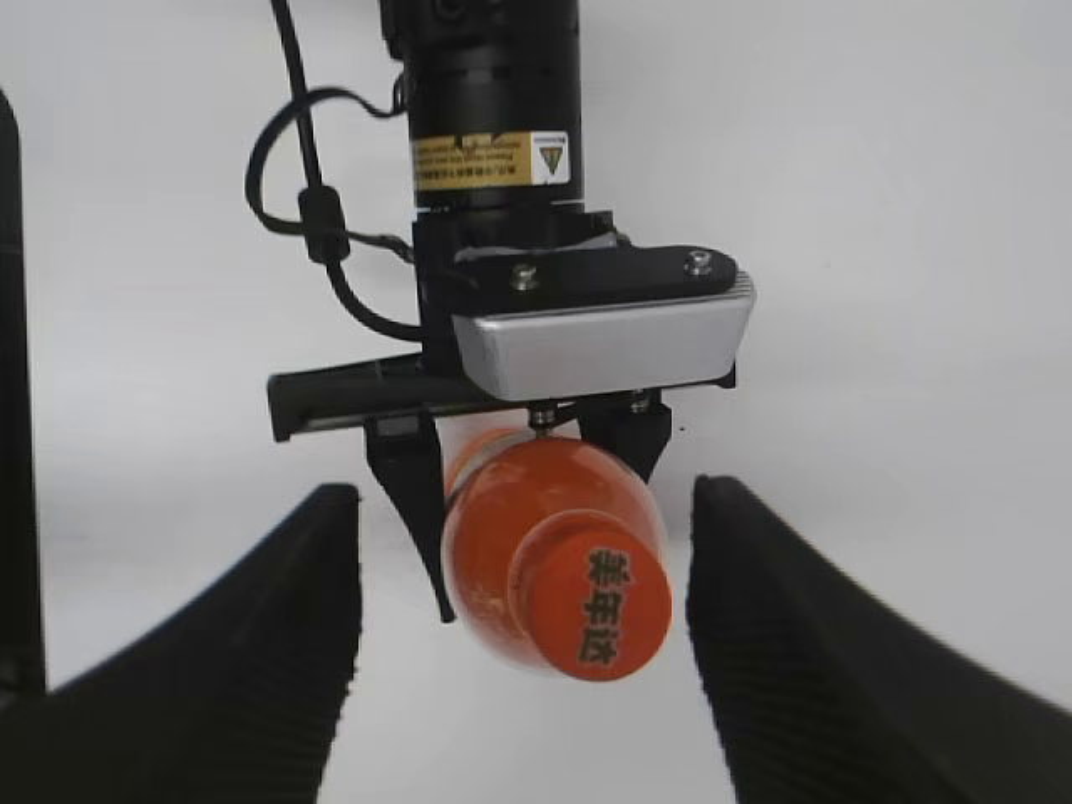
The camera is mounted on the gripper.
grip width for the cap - 0.033m
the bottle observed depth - 0.164m
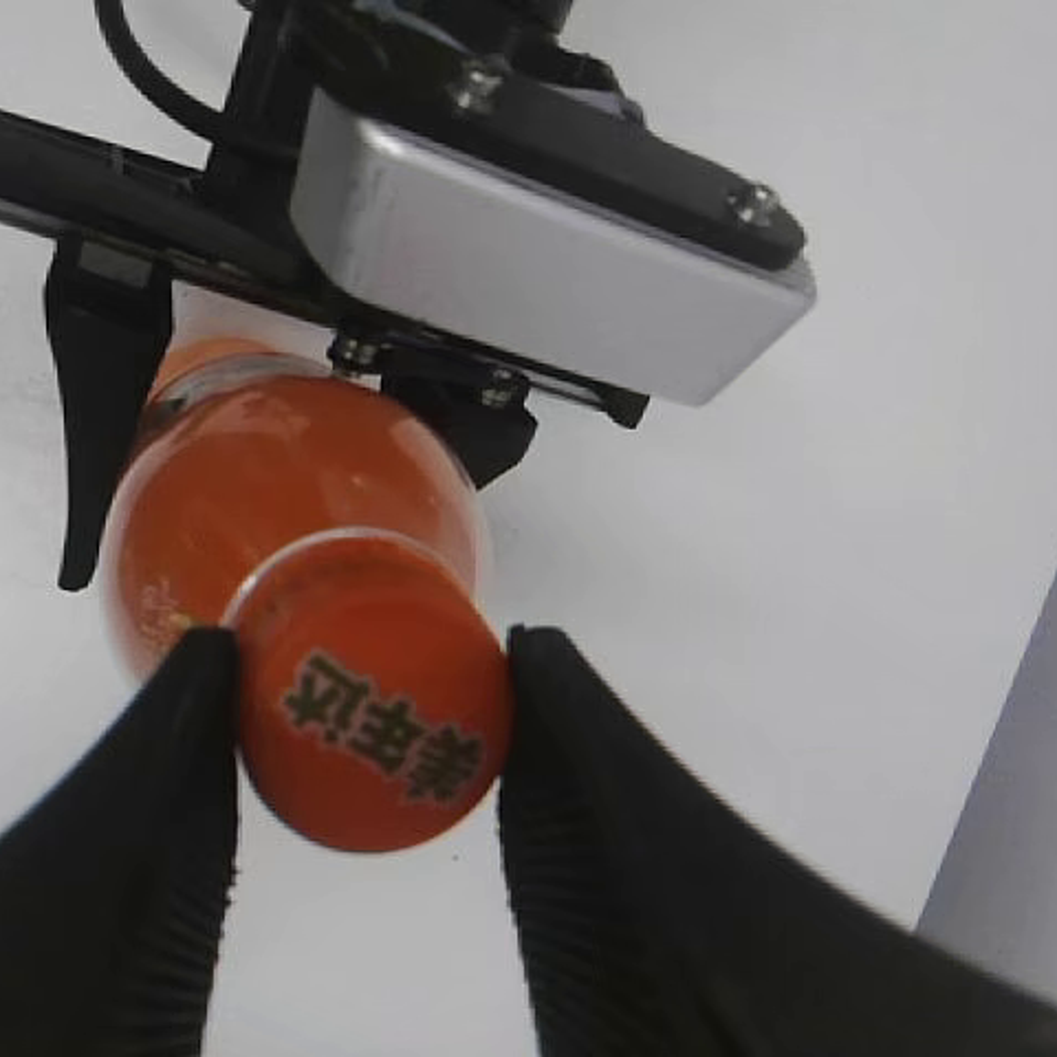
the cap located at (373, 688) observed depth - 0.104m
